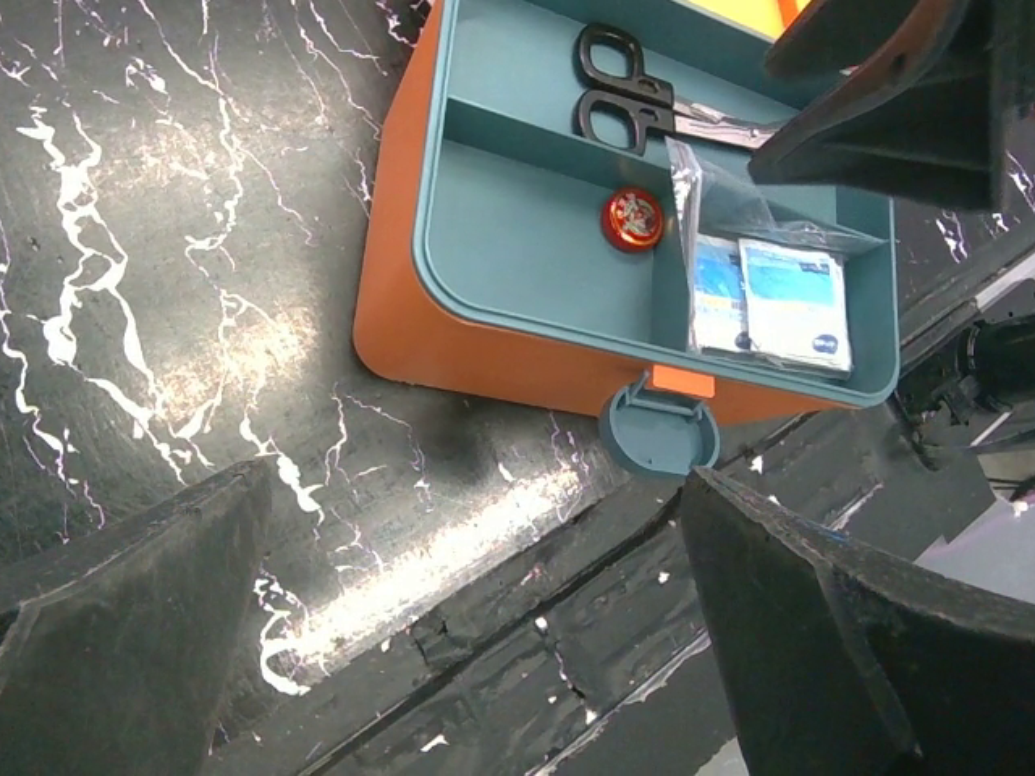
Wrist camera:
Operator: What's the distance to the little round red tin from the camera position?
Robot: The camera is 27.7 cm from the little round red tin.
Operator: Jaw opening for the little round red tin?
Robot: Something like 2.5 cm.
